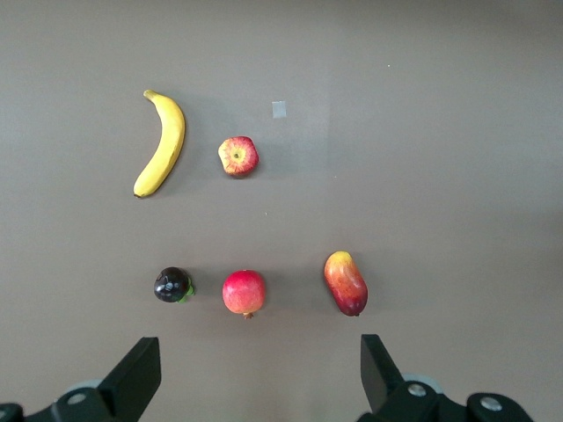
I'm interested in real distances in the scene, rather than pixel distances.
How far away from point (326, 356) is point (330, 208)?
0.292 m

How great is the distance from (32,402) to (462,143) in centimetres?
96.9

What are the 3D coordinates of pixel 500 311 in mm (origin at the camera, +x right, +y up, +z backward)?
(427, -192, -668)

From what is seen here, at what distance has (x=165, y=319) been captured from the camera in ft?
2.150

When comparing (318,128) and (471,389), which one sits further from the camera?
(471,389)

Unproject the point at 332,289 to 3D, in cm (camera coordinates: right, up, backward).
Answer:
(8.9, -13.6, -62.0)

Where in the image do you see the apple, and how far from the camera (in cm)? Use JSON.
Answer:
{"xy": [237, 157], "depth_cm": 56.8}

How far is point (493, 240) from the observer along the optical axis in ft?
2.142

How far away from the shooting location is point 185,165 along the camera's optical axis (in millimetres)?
629

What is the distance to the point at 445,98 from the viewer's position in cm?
62.7

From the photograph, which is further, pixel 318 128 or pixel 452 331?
pixel 452 331

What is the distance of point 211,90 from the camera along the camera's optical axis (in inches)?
24.27

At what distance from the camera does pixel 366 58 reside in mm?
617

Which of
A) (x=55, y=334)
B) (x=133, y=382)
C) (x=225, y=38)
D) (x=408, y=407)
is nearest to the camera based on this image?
(x=408, y=407)

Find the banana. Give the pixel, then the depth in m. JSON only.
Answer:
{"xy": [162, 143], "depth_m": 0.591}

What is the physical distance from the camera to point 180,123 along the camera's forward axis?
1.962ft

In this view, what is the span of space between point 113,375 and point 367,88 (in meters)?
0.619

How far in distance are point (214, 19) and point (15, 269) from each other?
0.594 meters

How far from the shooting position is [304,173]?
2.082 ft
